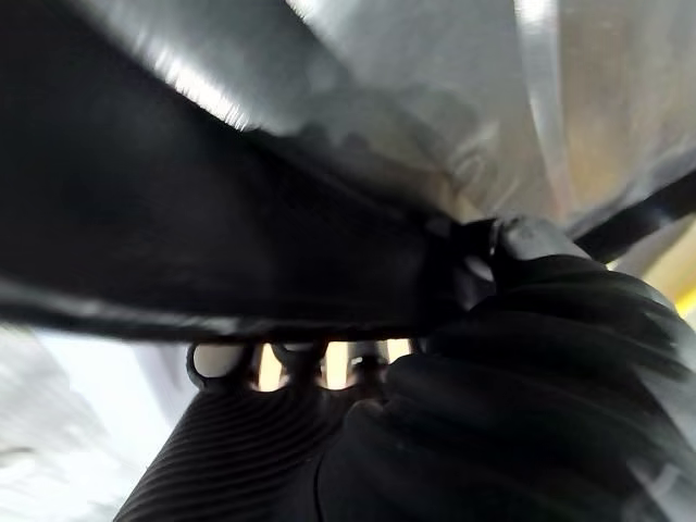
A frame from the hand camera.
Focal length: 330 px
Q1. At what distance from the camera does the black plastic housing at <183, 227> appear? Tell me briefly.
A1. 6.6 cm.

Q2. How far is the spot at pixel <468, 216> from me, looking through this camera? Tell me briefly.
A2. About 15.1 cm.

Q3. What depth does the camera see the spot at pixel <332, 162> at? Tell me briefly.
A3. Looks like 12.4 cm.

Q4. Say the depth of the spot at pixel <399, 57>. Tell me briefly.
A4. Close to 8.9 cm.

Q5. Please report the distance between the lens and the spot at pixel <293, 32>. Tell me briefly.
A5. Depth: 6.6 cm.

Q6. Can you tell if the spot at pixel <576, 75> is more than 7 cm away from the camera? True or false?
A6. True.

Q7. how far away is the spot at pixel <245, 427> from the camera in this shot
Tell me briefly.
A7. Around 7.6 cm.

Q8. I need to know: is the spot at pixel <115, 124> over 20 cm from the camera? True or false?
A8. False.

